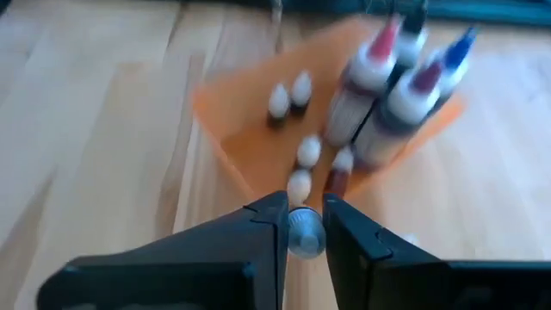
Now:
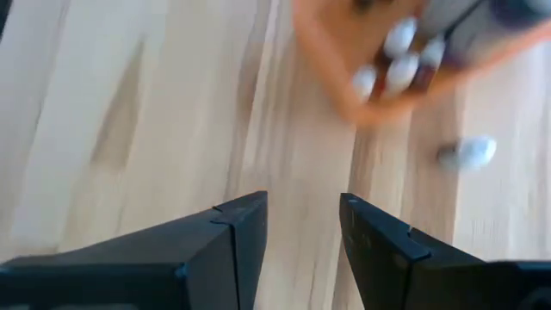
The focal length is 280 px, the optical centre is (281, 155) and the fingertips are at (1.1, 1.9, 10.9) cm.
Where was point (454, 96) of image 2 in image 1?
[371, 195]
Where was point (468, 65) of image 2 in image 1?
[374, 168]
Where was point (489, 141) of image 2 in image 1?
[414, 234]
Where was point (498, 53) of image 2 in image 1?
[394, 157]
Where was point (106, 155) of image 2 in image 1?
out of view
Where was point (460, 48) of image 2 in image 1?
[362, 155]
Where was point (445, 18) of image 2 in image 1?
[344, 133]
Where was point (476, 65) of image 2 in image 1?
[380, 167]
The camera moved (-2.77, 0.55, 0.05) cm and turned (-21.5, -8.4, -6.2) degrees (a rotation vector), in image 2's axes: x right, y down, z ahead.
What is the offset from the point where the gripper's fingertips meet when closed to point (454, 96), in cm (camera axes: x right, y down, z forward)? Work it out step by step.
Match in image 1: (371, 195)
Lens distortion: small
With the camera's turn undone = (371, 195) rotated by (21.5, 8.4, 6.2) degrees = (421, 100)
Disparity in x = 421 - 454 = -33 px
Pixels from centre = 421 - 281 = 140 px
Depth = (focal length * move right - pixels from centre * move ahead) / disparity = (280 * (-2.77) - 140 * 0.05) / (-33) = (-775.6 - 7) / (-33) = -782.6 / (-33) = 23.7 cm
Right of the camera ≈ 14.8 cm
Down from the camera ≈ -5.1 cm
From the fingertips = (right, down, depth) - fingertips = (14.8, -5.1, 23.7) - (1.1, 1.9, 10.9) = (13.7, -7.0, 12.8) cm
If I closed now, would that point be between the fingertips? no
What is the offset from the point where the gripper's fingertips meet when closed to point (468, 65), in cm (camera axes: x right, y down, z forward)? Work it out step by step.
Match in image 1: (374, 168)
Lens distortion: small
With the camera's turn undone = (374, 168) rotated by (21.5, 8.4, 6.2) degrees = (433, 71)
Disparity in x = 433 - 468 = -35 px
Pixels from centre = 433 - 281 = 152 px
Depth = (focal length * move right - pixels from centre * move ahead) / disparity = (280 * (-2.77) - 152 * 0.05) / (-35) = (-775.6 - 7.6) / (-35) = -783.2 / (-35) = 22.4 cm
Right of the camera ≈ 15.2 cm
Down from the camera ≈ -7.2 cm
From the fingertips = (right, down, depth) - fingertips = (15.2, -7.2, 22.4) - (1.1, 1.9, 10.9) = (14.1, -9.1, 11.5) cm
If I closed now, would that point be between the fingertips? no
